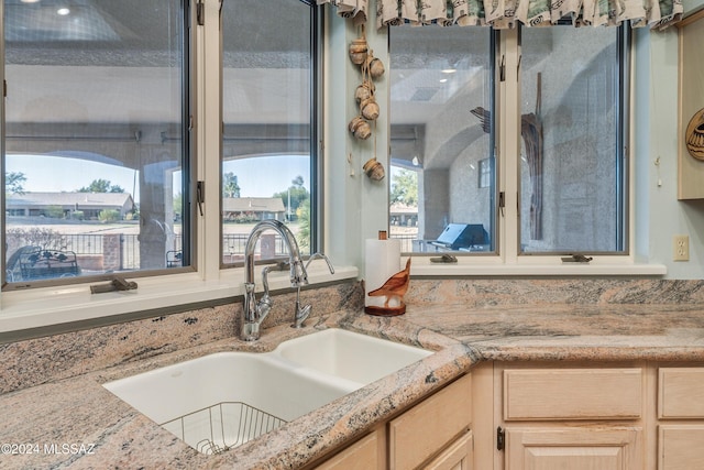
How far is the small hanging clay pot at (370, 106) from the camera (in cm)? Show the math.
Edges: (370, 96), (370, 120)
True size ≈ 10.4 cm
Size in the image = 120 - 96 = 24 px
Focal length ≈ 410 px
Distance = focal length * true size / size in the image = 410 * 10.4 / 24 = 177.7 cm
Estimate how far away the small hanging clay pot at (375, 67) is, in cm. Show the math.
Edges: (372, 54), (372, 79)
True size ≈ 11.1 cm
Size in the image = 79 - 54 = 25 px
Distance = focal length * true size / size in the image = 410 * 11.1 / 25 = 182.0 cm
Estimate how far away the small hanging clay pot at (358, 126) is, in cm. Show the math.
Edges: (359, 116), (359, 139)
True size ≈ 9.9 cm
Size in the image = 139 - 116 = 23 px
Distance = focal length * true size / size in the image = 410 * 9.9 / 23 = 176.5 cm
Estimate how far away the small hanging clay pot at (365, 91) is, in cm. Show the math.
Edges: (364, 80), (364, 101)
True size ≈ 9.0 cm
Size in the image = 101 - 80 = 21 px
Distance = focal length * true size / size in the image = 410 * 9.0 / 21 = 175.7 cm
